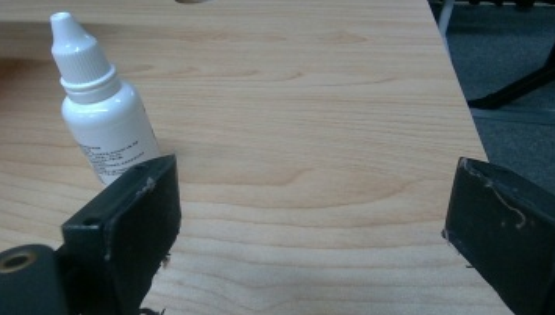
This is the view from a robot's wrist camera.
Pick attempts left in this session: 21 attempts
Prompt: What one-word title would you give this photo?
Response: Tabletop

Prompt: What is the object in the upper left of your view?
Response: A white plastic dropper bottle

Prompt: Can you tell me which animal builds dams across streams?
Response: Beavers build dams across streams using branches and mud.

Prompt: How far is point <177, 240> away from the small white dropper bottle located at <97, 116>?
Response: about 0.061 m

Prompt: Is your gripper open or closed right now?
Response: Wide open

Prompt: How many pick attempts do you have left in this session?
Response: I have 21 pick attempts left in this session.

